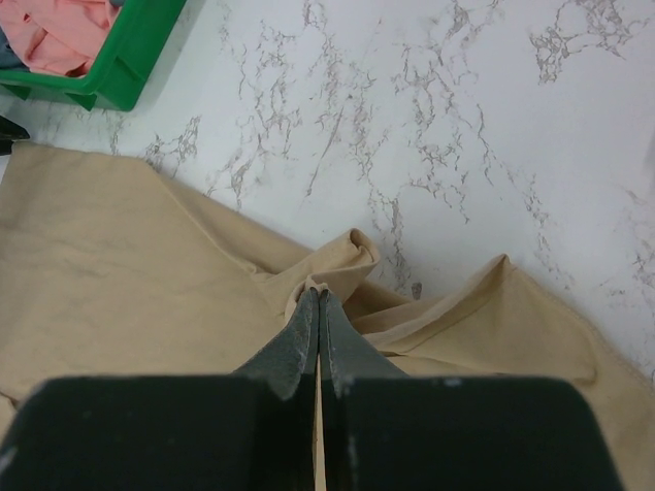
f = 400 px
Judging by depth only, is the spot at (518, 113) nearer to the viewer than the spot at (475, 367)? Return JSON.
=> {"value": false}
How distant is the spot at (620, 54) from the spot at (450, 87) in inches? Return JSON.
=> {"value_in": 4.6}
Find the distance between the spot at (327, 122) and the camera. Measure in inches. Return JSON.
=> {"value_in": 13.8}
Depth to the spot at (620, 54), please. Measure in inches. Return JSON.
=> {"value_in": 11.3}
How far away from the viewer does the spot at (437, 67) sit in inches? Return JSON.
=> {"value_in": 13.1}
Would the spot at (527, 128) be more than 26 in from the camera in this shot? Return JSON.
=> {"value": false}
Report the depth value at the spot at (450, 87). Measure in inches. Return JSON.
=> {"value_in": 12.7}
